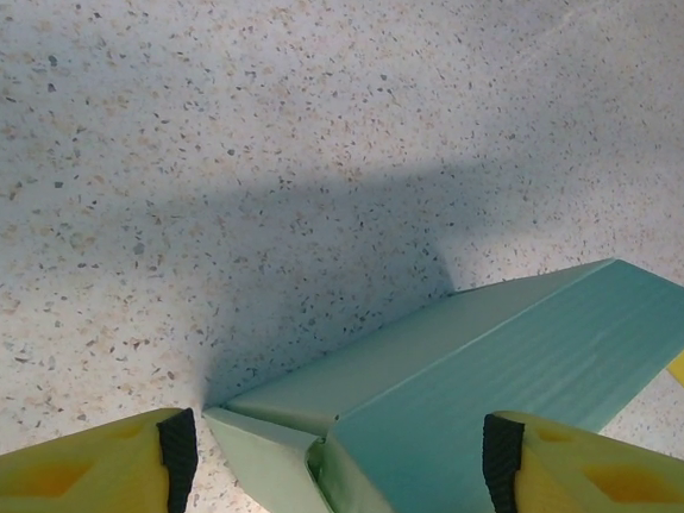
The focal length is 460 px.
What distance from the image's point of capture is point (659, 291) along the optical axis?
174 mm

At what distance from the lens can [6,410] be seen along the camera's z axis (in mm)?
161

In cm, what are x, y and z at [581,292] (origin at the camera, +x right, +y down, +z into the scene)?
(8.6, 1.3, 16.8)

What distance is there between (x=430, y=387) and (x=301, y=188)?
0.453 feet

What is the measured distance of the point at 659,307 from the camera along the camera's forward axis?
0.168 m

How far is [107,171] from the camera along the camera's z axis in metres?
0.191

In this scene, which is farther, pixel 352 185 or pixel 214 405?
pixel 352 185

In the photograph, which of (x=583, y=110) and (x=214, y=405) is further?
(x=583, y=110)

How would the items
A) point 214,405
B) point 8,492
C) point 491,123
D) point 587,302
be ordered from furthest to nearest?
point 491,123 > point 214,405 > point 587,302 > point 8,492

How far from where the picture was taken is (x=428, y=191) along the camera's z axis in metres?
0.278

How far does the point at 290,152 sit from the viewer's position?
0.774 feet

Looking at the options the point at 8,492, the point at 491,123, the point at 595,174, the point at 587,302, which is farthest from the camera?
the point at 595,174

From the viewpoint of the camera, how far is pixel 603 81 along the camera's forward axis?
0.399m

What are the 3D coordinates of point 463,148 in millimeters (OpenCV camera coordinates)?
(78, -69, 299)

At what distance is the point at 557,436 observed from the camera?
0.077 meters

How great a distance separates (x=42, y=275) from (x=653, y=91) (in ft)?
1.688

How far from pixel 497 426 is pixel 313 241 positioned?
0.524 ft

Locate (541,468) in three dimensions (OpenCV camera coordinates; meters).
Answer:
(0.029, 0.031, 0.068)

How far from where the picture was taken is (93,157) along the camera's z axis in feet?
0.619

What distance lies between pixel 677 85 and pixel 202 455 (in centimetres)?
54.4

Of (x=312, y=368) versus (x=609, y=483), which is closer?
(x=609, y=483)

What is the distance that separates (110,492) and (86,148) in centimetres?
16.6

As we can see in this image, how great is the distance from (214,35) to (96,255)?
0.121 meters
